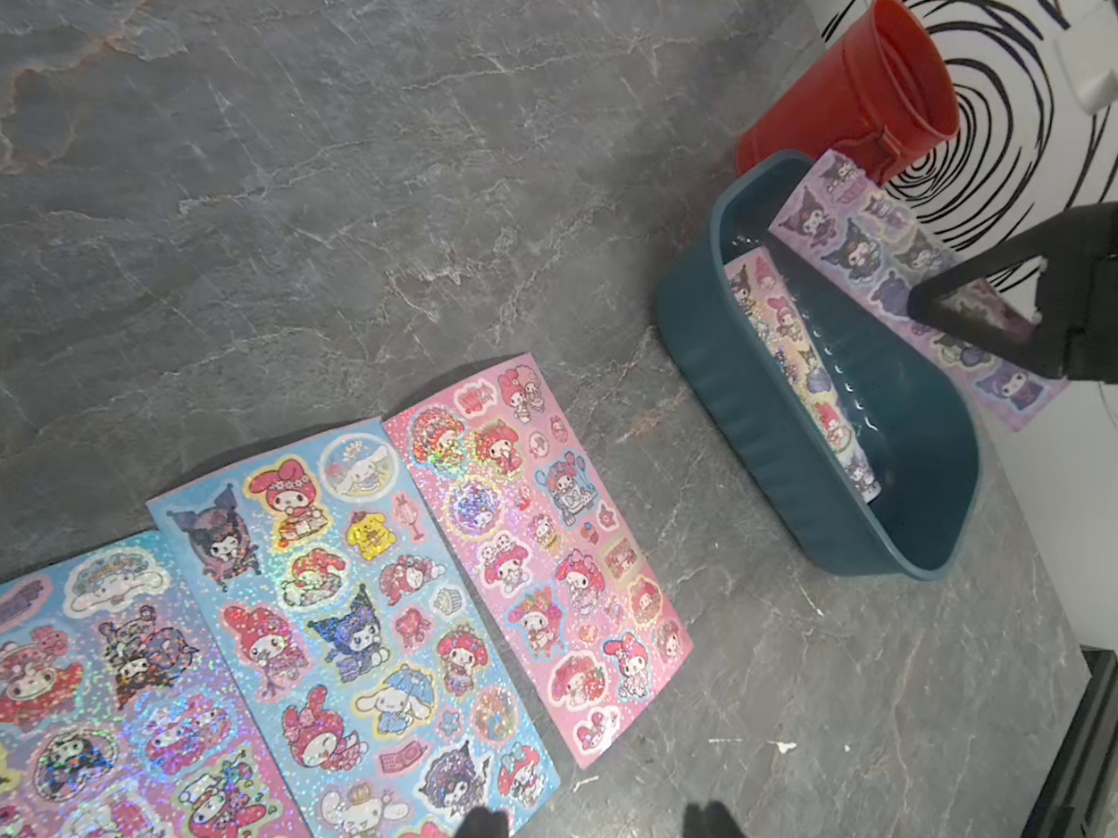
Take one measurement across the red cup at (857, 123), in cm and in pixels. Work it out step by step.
Physical size ≈ 8.9 cm
Edge pixels: (805, 73), (905, 169)
Size in the image = √((905 − 805)² + (169 − 73)²) = 139 px
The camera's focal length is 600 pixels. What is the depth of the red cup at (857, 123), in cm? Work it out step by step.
Depth = focal length × physical size / size in the image = 600 × 8.9 / 139 = 38.4 cm
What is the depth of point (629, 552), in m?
0.312
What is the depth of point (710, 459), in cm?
36.4
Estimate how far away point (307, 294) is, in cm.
25.2
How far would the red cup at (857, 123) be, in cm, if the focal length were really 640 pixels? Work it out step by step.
Depth = focal length × physical size / size in the image = 640 × 8.9 / 139 = 41.0 cm
